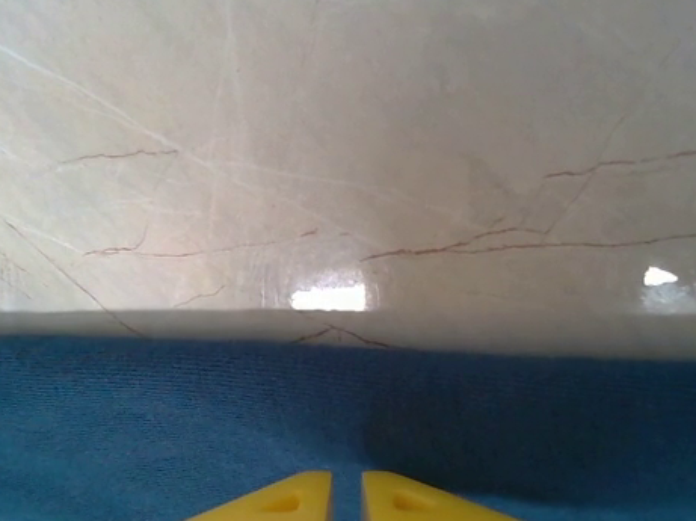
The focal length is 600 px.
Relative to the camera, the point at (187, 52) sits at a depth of 7.9 cm.
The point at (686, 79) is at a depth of 6.2 cm.
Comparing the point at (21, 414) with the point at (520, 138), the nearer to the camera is the point at (520, 138).
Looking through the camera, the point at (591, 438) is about 8.3 cm away.
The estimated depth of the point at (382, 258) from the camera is 8.6 cm.
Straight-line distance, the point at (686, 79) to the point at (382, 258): 4.2 cm.
